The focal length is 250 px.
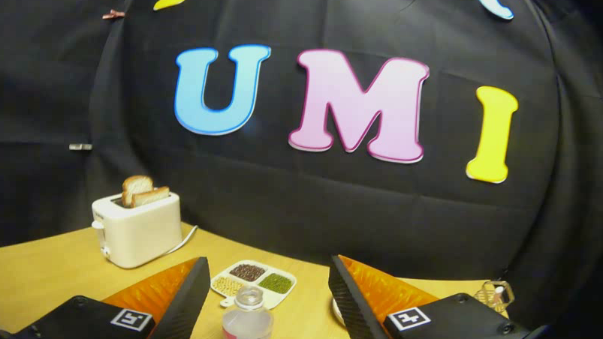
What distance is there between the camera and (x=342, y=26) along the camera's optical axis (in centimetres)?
57.1

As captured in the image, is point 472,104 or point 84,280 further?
point 472,104

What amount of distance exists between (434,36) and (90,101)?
135.1cm

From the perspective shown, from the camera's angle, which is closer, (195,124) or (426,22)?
(426,22)

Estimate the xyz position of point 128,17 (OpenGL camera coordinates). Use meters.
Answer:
(-0.826, 0.865, -0.749)

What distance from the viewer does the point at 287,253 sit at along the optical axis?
27.19 inches

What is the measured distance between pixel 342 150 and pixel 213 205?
43.7 centimetres

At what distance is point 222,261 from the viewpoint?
57.0cm

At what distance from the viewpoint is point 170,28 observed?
0.70 meters

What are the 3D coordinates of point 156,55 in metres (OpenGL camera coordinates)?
(-0.542, 0.501, -0.726)

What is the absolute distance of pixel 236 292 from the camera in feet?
1.41

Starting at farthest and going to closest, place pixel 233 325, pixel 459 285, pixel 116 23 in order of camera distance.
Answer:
pixel 116 23 → pixel 459 285 → pixel 233 325

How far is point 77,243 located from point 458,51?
1.26 m

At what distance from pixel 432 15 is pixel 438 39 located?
9.9cm

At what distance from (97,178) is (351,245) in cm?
107.3

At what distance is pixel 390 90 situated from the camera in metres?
0.57

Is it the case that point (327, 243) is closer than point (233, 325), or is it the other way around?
point (233, 325)

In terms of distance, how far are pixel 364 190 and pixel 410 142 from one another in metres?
0.18

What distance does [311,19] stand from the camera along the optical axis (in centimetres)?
58.6

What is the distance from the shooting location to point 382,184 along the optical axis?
0.60m

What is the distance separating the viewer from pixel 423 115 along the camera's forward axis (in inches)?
22.02

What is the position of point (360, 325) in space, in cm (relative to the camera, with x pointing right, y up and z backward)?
(2.7, -7.6, -8.2)

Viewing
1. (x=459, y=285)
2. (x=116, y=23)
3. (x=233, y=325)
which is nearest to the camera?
(x=233, y=325)
